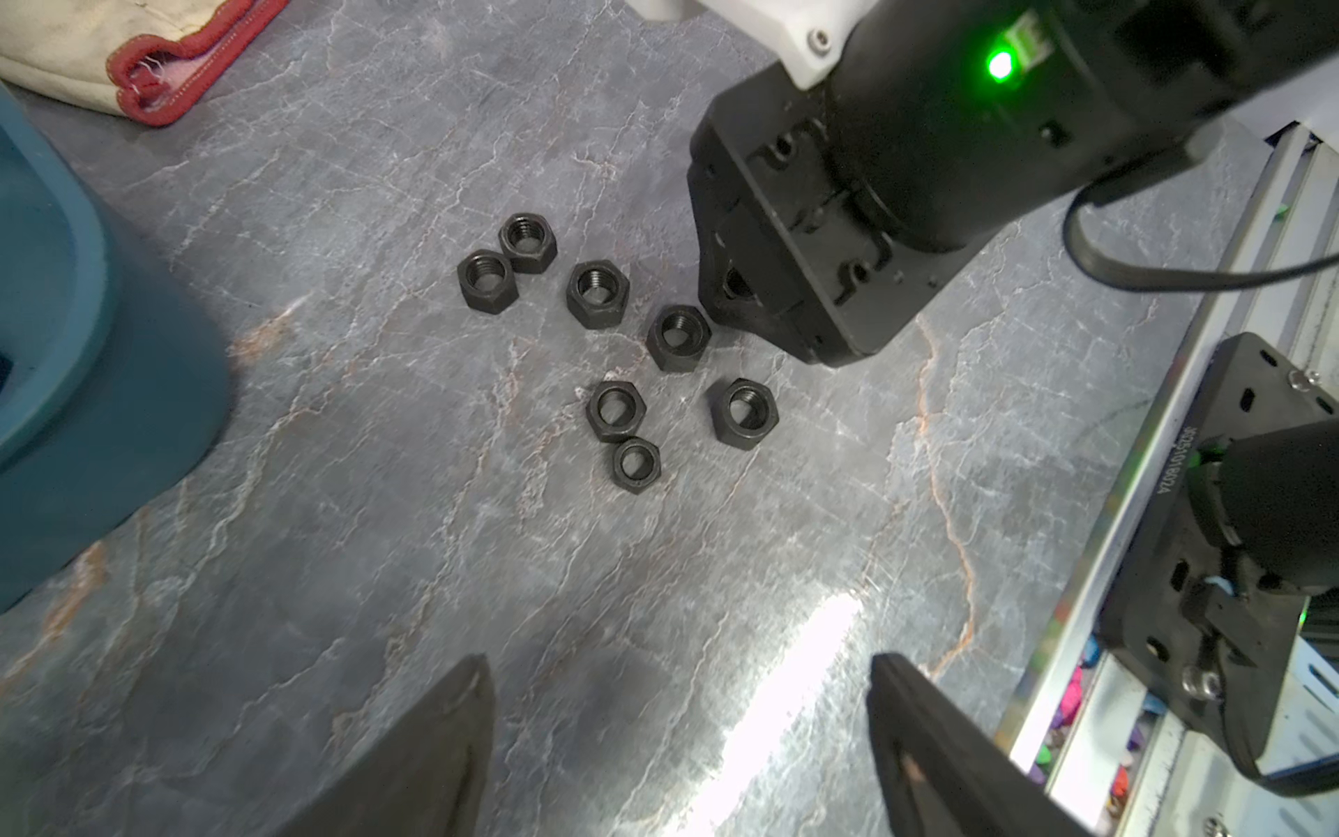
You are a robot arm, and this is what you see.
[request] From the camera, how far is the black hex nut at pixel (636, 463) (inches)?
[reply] 7.2
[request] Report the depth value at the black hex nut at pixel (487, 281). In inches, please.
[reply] 7.8
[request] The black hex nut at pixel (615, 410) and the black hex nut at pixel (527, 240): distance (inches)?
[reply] 3.3
